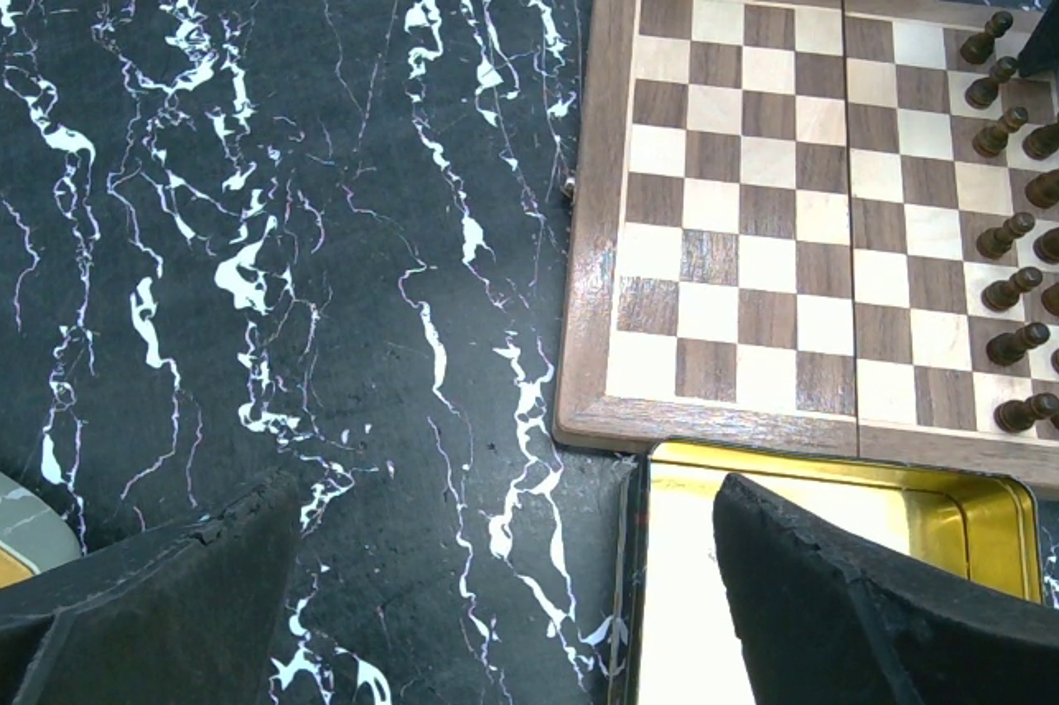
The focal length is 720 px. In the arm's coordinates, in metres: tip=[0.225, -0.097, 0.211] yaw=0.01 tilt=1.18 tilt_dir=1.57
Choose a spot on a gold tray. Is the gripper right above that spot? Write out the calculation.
Gold tray: pixel (952, 518)
Where the gripper would land: (495, 566)
Error right in the image ~ 0.220 m
Error up in the image ~ 0.023 m
Image right, in the arm's axes = (cos(yaw), sin(yaw)) = (cos(0.01), sin(0.01)) = (1.000, 0.010)
Image up, in the arm's axes = (-sin(yaw), cos(yaw)) = (-0.010, 1.000)
Move = error right * image right + error up * image up = 0.220 * (1.000, 0.010) + 0.023 * (-0.010, 1.000) = (0.220, 0.025) m
Goal = tip + move = (0.225, -0.097) + (0.220, 0.025) = (0.445, -0.072) m
Distance to move = sqrt(0.220**2 + 0.025**2) = 0.221 m
Lined up (within 0.02 m)? 0.221 >= 0.02, so no
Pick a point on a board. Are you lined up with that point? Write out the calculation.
Board: pixel (783, 328)
Where the gripper would land: (495, 566)
Error right in the image ~ 0.140 m
Error up in the image ~ 0.113 m
Image right, in the arm's axes = (cos(yaw), sin(yaw)) = (cos(0.01), sin(0.01)) = (1.000, 0.010)
Image up, in the arm's axes = (-sin(yaw), cos(yaw)) = (-0.010, 1.000)
Move = error right * image right + error up * image up = 0.140 * (1.000, 0.010) + 0.113 * (-0.010, 1.000) = (0.139, 0.114) m
Goal = tip + move = (0.225, -0.097) + (0.139, 0.114) = (0.364, 0.017) m
Distance to move = sqrt(0.139**2 + 0.114**2) = 0.180 m
Lined up (within 0.02 m)? 0.180 >= 0.02, so no
